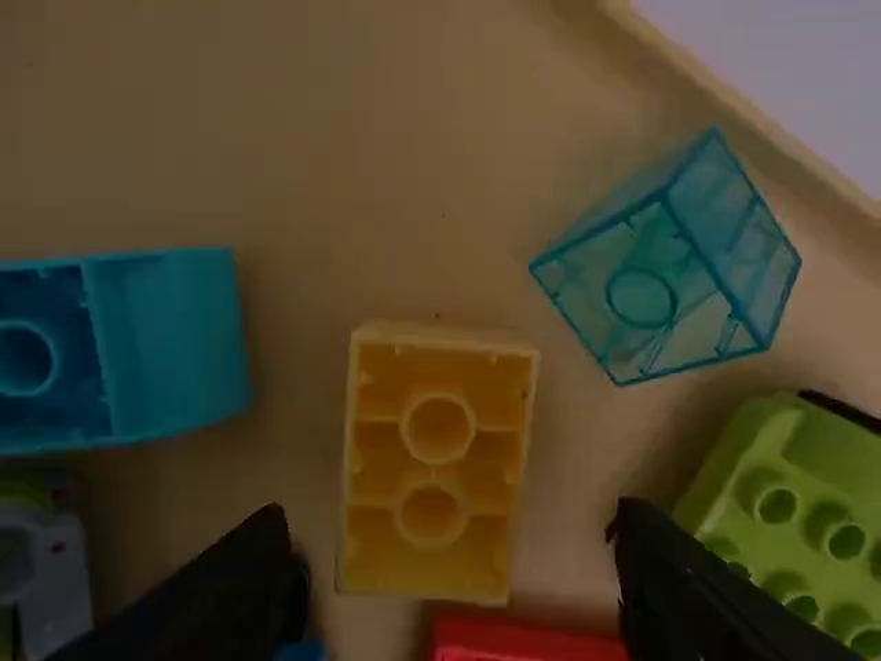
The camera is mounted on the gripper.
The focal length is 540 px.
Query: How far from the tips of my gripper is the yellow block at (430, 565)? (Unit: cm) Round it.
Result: approximately 1 cm
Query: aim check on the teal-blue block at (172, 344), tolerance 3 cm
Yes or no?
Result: no
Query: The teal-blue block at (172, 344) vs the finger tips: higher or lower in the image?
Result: higher
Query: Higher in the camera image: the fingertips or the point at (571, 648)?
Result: the fingertips
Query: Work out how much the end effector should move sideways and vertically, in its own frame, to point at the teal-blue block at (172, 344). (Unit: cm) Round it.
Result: left: 5 cm, up: 3 cm
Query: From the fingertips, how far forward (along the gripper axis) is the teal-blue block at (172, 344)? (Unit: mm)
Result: approximately 14 mm
